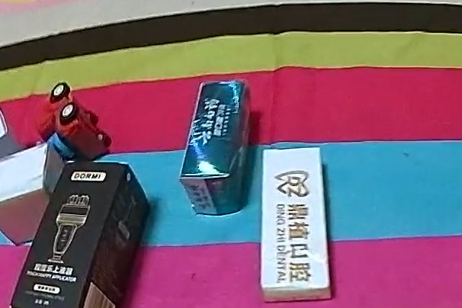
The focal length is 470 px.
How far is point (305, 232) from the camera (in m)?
0.21
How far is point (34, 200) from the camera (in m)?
0.21
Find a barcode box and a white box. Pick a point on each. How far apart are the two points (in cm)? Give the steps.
Barcode box: pixel (69, 291), depth ≈ 17.9 cm
White box: pixel (293, 192), depth ≈ 22.8 cm
Offset across the image ≈ 10.3 cm
Depth offset = 22.8 - 17.9 = 4.9 cm
Total distance = √(offset across the image² + depth offset²) = √(10.3² + 4.9²) = 11.4 cm
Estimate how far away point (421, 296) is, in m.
0.21
